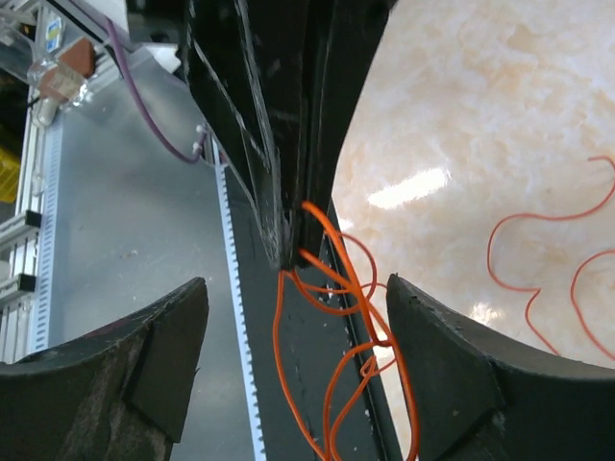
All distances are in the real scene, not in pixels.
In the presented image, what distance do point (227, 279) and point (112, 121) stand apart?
0.407m

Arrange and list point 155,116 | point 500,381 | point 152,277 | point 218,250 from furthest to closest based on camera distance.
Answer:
1. point 155,116
2. point 152,277
3. point 218,250
4. point 500,381

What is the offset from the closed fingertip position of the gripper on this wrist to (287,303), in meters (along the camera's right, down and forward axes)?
(-0.018, 0.055, 0.262)

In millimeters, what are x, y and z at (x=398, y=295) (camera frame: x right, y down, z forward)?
(32, 22, 133)

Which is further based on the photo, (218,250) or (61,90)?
(61,90)

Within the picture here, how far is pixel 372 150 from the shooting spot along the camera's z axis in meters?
0.426

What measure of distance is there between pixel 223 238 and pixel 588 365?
1.430 ft

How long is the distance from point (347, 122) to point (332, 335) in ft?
1.004

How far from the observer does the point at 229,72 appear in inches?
4.66

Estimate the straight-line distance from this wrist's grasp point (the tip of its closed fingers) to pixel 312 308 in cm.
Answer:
25.6

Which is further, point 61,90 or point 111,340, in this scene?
point 61,90

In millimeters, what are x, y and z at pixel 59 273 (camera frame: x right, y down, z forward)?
(-401, 64, 602)

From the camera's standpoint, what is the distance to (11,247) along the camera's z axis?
0.682 m

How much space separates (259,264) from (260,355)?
10.2cm

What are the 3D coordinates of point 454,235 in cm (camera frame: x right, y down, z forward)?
(14.1, 0.2, 36.0)

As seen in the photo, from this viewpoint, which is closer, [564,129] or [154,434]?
[154,434]

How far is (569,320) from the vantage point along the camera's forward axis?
0.302 meters

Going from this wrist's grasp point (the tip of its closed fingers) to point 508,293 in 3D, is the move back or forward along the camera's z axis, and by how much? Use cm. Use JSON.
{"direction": "forward", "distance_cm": 17.7}

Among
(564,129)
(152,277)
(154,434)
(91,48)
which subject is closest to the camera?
(154,434)

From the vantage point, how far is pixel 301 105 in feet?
0.332

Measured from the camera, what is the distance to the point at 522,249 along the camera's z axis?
0.331 m

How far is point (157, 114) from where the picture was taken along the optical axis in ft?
2.006

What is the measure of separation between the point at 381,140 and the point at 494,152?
118 mm

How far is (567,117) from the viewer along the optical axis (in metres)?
0.345

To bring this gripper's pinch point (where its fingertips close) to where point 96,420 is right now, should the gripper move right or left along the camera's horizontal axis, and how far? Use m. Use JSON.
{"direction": "left", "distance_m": 0.034}

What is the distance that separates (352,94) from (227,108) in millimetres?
52

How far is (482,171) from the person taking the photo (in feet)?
1.200
